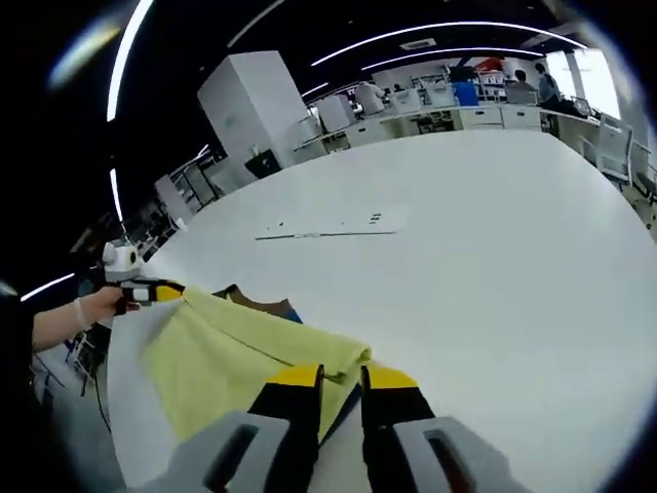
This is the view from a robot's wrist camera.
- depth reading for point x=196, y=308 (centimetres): 27.0
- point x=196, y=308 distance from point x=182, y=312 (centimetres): 4.9
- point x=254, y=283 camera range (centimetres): 29.1
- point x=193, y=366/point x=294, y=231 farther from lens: point x=294, y=231
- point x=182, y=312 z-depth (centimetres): 28.3
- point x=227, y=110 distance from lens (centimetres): 215.9
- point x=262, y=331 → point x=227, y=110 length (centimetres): 329.0
